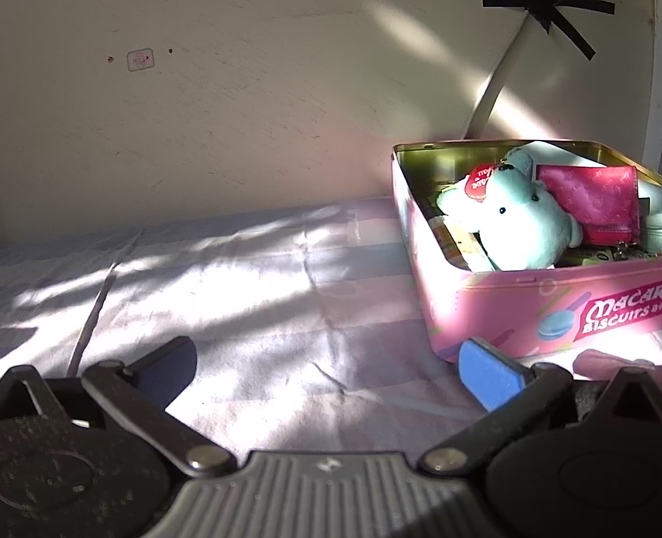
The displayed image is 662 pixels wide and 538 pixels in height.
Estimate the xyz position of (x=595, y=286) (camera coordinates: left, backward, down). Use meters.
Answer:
(-0.169, -0.218, 0.013)

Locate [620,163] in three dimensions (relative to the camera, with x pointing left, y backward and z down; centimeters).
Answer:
(-37.3, -40.8, -13.0)

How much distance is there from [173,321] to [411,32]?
40.2cm

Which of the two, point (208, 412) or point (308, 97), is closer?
point (208, 412)

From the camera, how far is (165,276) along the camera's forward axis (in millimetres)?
382

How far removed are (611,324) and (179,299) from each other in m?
0.354

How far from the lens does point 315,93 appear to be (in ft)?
1.438

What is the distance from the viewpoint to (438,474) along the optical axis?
0.061 metres

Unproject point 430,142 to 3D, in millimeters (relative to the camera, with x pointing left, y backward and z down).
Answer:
(-125, -479, -157)

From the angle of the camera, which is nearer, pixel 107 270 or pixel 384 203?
pixel 107 270

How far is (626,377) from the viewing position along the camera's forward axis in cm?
7.7

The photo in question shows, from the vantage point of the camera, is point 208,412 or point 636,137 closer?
point 208,412

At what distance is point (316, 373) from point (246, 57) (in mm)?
349

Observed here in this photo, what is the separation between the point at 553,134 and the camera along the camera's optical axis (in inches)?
19.44

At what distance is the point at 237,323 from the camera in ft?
1.032

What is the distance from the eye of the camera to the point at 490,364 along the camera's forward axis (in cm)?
11.1

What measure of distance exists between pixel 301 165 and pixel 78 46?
1.069 ft

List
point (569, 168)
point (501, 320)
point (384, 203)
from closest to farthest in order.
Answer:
point (501, 320) < point (569, 168) < point (384, 203)

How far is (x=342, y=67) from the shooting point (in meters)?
0.424

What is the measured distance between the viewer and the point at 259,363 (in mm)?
275

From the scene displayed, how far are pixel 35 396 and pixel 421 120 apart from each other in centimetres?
48.5

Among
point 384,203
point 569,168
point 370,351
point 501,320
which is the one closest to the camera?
point 501,320

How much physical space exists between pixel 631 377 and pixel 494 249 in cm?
21.0
